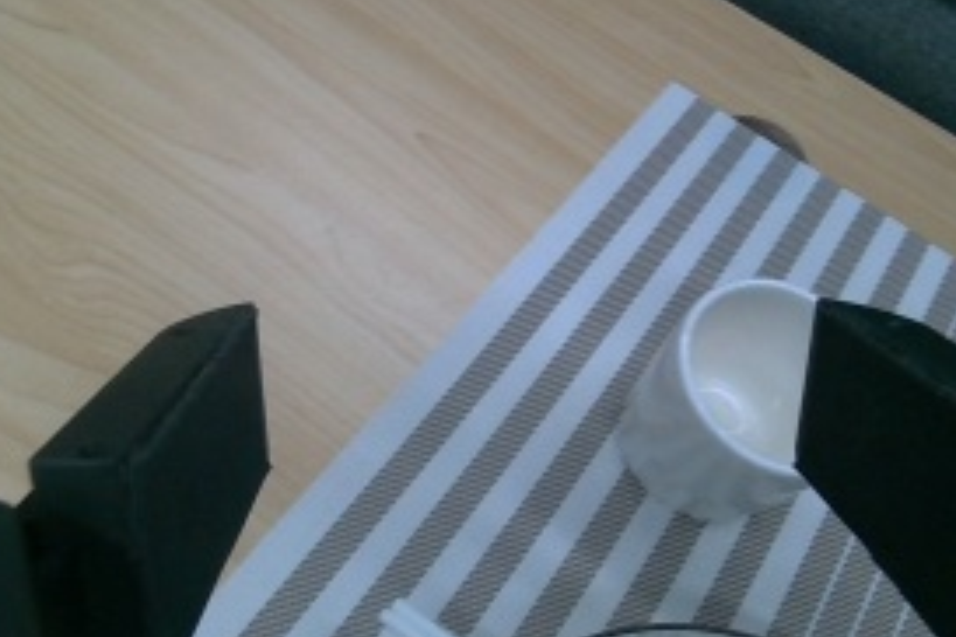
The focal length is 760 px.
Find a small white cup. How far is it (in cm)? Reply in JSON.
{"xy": [709, 425], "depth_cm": 21.6}
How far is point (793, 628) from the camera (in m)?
0.257
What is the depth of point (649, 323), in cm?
30.5
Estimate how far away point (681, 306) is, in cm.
31.1
